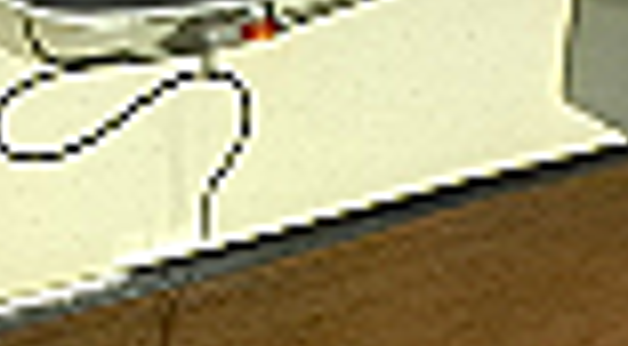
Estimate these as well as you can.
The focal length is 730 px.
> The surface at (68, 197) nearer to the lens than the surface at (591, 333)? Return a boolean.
True
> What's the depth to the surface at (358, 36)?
I'd estimate 912 millimeters.
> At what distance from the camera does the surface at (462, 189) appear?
The camera is 1114 millimeters from the surface at (462, 189).
